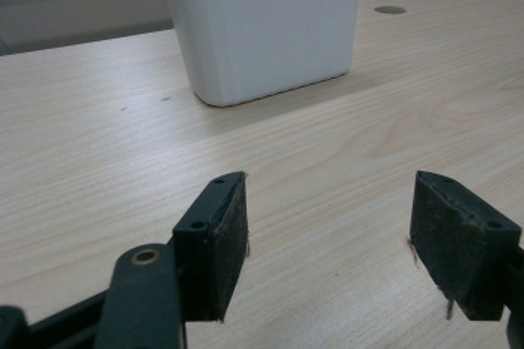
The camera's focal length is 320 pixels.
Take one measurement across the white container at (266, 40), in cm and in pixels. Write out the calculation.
Real span ~ 14.0 cm
Opposite edges: (181, 49), (351, 49)
Span in the image = 351 - 181 = 170 px
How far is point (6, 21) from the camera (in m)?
1.166
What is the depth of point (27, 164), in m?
0.201
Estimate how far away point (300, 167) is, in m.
0.198
